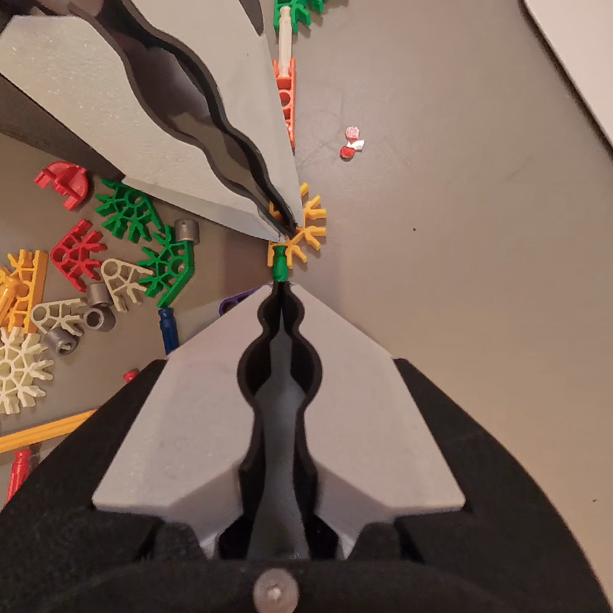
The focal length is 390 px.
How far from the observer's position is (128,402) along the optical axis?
0.079m

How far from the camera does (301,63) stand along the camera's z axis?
18.0 centimetres

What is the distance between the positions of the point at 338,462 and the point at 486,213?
0.436 feet

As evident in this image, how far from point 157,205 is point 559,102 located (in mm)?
173

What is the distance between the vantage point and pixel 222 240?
0.170m

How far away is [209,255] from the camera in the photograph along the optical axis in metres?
0.170

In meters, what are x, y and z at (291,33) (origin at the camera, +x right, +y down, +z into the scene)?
(-0.008, -0.119, 0.177)

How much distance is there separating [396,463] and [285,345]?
95 mm

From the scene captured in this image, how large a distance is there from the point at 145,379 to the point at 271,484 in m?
0.090

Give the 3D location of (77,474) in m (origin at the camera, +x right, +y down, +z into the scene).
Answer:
(-0.040, 0.029, 0.064)

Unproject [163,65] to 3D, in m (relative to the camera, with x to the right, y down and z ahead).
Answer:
(-0.069, -0.113, 0.184)

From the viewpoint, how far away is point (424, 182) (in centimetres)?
16.9

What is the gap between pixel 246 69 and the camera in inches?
4.73

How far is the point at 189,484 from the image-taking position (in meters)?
0.064

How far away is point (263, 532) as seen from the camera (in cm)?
15.0

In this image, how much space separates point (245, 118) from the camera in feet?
0.412
